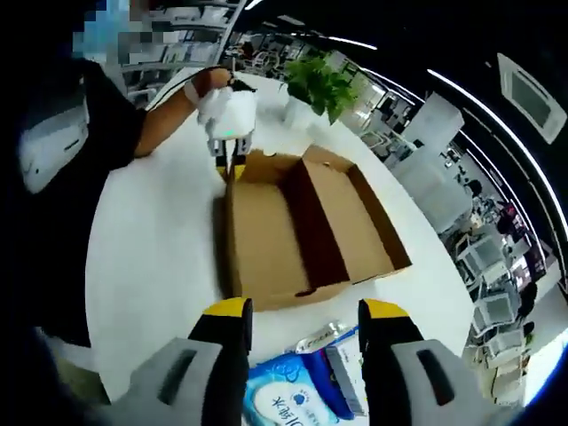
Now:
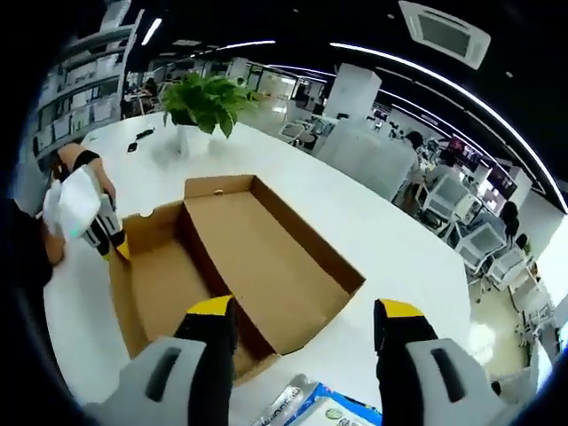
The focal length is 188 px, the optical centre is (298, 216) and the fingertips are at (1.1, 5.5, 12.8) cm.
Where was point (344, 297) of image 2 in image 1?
[392, 270]
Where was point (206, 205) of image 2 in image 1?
[317, 169]
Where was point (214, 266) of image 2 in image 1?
[325, 217]
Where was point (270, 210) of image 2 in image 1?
[359, 195]
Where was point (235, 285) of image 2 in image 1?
[338, 234]
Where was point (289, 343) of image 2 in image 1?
[358, 277]
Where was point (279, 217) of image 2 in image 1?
[365, 201]
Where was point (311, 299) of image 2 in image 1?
[375, 260]
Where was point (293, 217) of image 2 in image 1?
[377, 206]
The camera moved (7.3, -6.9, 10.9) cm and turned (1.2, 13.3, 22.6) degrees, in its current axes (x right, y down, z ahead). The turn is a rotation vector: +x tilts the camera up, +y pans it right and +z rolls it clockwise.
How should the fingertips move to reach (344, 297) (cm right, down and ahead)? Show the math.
Match in image 1: (392, 270)
Lens distortion: too large to triangulate
Depth by eye: about 25.3 cm
Right of the camera: about 6.9 cm
Down from the camera: about 12.0 cm
From the fingertips = (right, down, depth) - fingertips = (6.9, 12.0, 25.3) - (1.1, 5.5, 12.8) = (5.8, 6.5, 12.5) cm
Is that point where the fingertips would close? no
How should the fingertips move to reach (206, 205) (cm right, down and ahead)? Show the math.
Match in image 1: (317, 169)
Lens distortion: too large to triangulate
Depth by eye: about 30.9 cm
Right of the camera: about -16.5 cm
Down from the camera: about -2.0 cm
From the fingertips = (right, down, depth) - fingertips = (-16.5, -2.0, 30.9) - (1.1, 5.5, 12.8) = (-17.6, -7.5, 18.1) cm
Is that point where the fingertips would close? no
